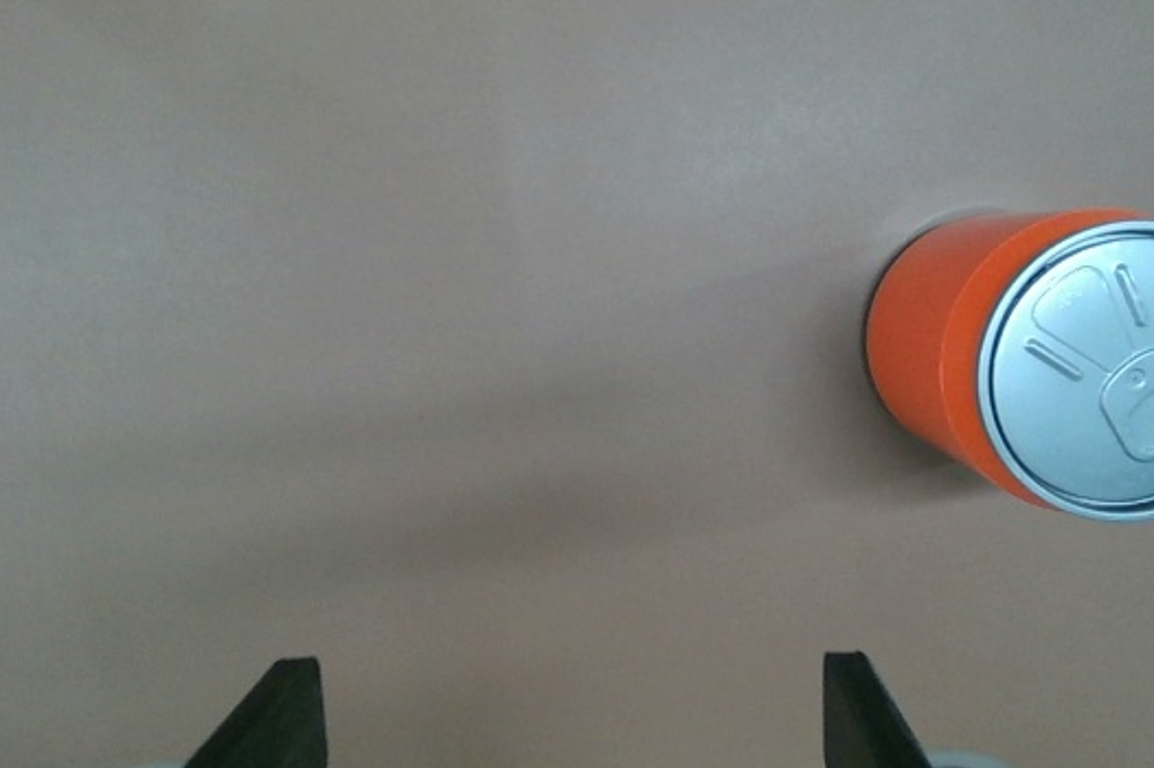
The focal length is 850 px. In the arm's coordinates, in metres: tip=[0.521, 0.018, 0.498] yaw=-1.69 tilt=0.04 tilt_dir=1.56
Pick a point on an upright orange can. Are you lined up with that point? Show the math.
Upright orange can: pixel (1065, 365)
Going straight down, the gripper lands at: (638, 355)
Offset right in the picture ≈ 0.237 m
Offset up in the picture ≈ 0.017 m
Picture right, in the arm's axes = (cos(yaw), sin(yaw)) = (cos(-1.69), sin(-1.69)) = (-0.119, -0.993)
Picture up, in the arm's axes = (-sin(yaw), cos(yaw)) = (0.993, -0.119)
Move = offset right × picture right + offset up × picture up = 0.237 × (-0.119, -0.993) + 0.017 × (0.993, -0.119) = (-0.011, -0.237) m
Goal = tip + move = (0.521, 0.018) + (-0.011, -0.237) = (0.510, -0.219) m
Length of the move = √((-0.011)² + (-0.237)²) = 0.237 m
Lined up (within 0.02 m)? 0.237 ≥ 0.02, so no
